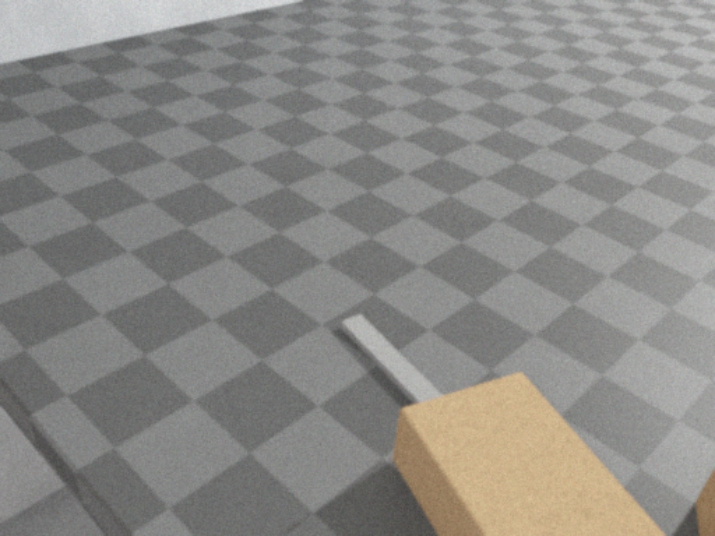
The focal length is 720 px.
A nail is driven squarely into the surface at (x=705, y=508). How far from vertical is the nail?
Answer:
90 degrees
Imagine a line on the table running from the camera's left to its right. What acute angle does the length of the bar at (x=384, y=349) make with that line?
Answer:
56 degrees
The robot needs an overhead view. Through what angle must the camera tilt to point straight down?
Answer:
54 degrees
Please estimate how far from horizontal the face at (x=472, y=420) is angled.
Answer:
0 degrees
